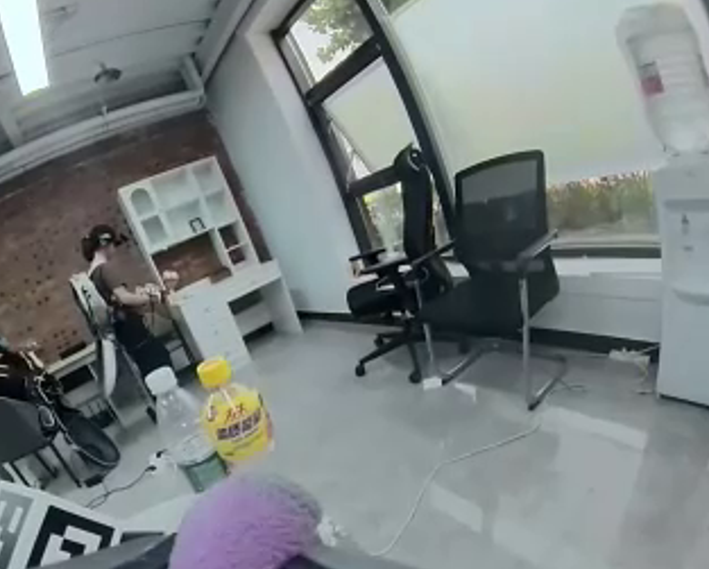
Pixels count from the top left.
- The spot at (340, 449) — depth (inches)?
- 58.7 inches
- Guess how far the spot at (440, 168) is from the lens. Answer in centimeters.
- 236.4 centimeters
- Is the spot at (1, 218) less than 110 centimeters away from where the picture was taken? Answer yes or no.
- No
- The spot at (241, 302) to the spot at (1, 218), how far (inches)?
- 101.6 inches
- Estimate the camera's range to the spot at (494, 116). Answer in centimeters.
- 204.8 centimeters
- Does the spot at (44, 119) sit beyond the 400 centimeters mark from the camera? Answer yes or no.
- No
